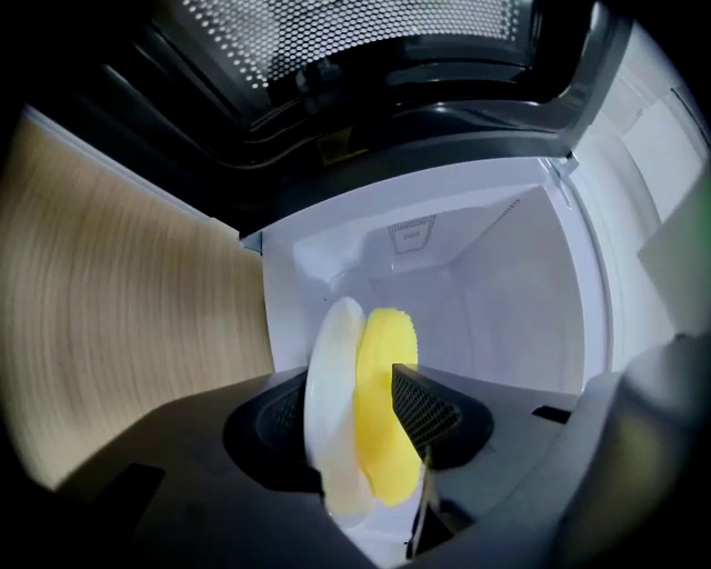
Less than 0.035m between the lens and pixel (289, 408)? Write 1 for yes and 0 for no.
0
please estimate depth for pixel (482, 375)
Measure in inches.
9.4in
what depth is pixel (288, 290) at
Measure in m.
0.107m
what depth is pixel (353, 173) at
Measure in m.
0.077m
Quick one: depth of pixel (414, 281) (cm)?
31.2cm
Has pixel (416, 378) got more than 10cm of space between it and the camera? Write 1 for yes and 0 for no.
0
